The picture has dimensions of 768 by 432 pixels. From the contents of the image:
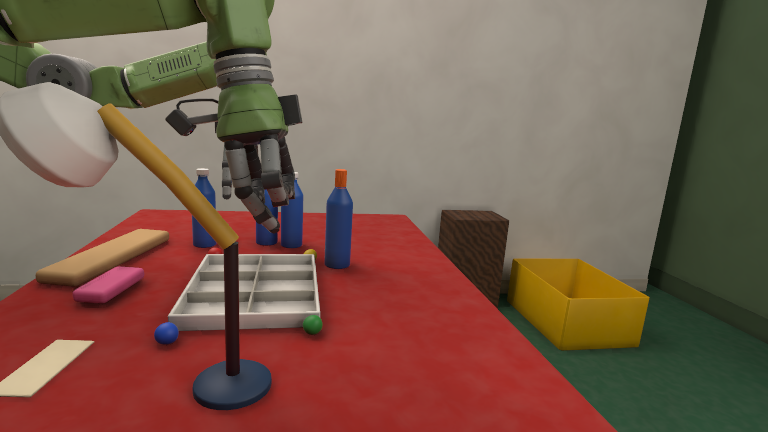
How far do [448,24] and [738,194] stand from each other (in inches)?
77.98

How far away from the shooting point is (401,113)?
248.7cm

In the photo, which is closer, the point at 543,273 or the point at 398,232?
the point at 398,232

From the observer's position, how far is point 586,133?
2.727 meters

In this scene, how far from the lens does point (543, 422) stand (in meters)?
0.503

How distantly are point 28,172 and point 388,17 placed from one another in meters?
2.001

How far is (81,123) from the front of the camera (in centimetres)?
40.9

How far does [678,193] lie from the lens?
9.892 feet

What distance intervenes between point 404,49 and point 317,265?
1792 mm

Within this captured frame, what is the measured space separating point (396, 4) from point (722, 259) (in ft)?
8.086

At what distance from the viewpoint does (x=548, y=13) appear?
98.65 inches

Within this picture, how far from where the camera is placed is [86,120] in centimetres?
41.4

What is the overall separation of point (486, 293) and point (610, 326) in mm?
662

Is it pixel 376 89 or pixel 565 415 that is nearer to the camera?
pixel 565 415

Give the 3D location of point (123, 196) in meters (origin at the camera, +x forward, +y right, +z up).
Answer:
(2.322, -1.373, 0.103)

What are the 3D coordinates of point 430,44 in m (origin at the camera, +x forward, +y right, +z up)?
(2.426, 0.256, 0.945)

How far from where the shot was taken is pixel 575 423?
0.505 m

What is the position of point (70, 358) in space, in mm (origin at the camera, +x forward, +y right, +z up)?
(559, -398, -181)

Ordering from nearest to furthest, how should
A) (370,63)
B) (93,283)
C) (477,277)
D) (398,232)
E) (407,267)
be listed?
(93,283) → (407,267) → (398,232) → (370,63) → (477,277)

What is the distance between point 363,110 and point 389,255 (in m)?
1.554

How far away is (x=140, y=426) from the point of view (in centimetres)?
45.7

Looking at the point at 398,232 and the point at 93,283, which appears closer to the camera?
the point at 93,283

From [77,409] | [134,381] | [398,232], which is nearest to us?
[77,409]
